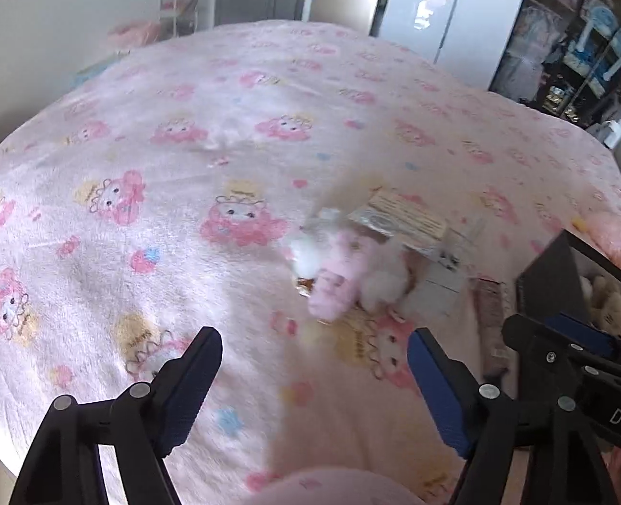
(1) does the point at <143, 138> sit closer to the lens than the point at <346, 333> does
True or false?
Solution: false
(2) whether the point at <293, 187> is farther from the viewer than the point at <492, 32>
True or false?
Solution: false
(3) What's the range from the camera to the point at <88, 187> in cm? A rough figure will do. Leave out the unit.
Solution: 27
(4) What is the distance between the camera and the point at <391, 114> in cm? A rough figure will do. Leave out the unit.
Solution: 51
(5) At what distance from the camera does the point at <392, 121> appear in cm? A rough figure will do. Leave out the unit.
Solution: 49
